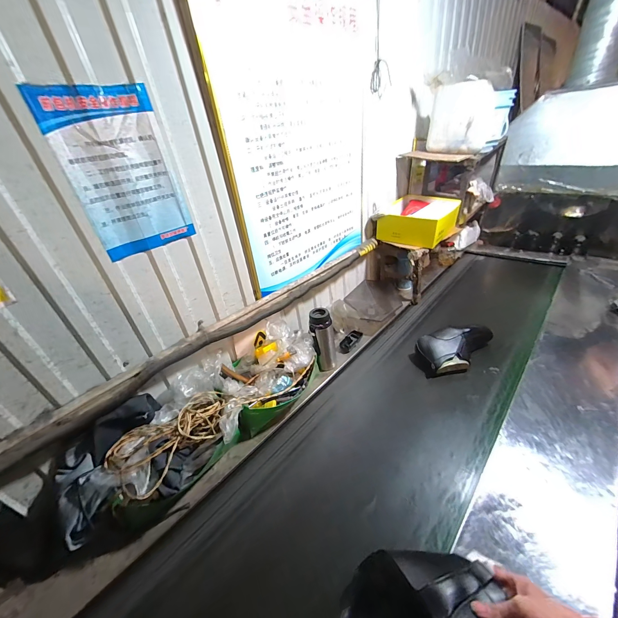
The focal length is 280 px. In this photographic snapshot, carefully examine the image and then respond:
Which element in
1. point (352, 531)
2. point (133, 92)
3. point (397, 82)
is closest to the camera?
point (133, 92)

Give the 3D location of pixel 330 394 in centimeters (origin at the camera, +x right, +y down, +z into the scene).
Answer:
(7.7, 30.9, 100.3)

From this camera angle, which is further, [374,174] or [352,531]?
[374,174]

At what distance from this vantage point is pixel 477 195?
125.1 centimetres

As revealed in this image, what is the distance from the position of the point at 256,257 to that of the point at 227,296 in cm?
15.2

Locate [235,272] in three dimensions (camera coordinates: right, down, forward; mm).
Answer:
(-225, -113, 856)

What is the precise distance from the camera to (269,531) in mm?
645

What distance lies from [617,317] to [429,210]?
2.632 feet

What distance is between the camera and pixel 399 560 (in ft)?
1.542

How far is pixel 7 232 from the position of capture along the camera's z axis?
1.569 feet

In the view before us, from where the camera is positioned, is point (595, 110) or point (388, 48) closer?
point (388, 48)

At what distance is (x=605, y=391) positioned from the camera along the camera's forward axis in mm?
813

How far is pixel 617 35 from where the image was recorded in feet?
3.708

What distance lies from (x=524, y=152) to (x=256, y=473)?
1.892m

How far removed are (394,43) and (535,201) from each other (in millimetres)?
1045

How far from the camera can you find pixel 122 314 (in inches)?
26.08

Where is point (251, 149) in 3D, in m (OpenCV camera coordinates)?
(-0.153, -0.423, 0.738)

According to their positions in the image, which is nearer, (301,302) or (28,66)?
(28,66)

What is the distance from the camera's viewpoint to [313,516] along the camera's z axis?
65.8 centimetres

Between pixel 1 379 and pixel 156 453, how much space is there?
0.343 meters

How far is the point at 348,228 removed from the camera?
1214mm

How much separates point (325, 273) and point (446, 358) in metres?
0.546

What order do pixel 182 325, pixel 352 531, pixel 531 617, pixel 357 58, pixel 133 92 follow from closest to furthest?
pixel 531 617, pixel 133 92, pixel 352 531, pixel 182 325, pixel 357 58
